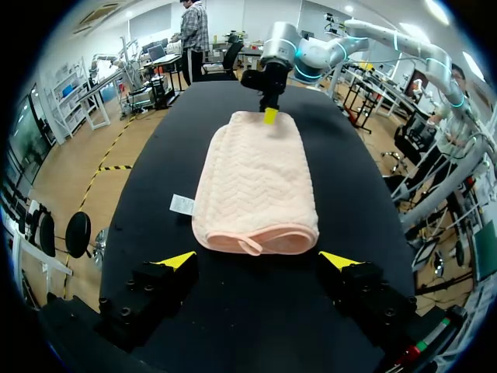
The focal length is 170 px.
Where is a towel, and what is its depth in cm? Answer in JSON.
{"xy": [256, 183], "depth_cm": 27.1}
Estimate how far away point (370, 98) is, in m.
1.991
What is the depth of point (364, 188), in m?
0.350
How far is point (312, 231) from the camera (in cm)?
21.9
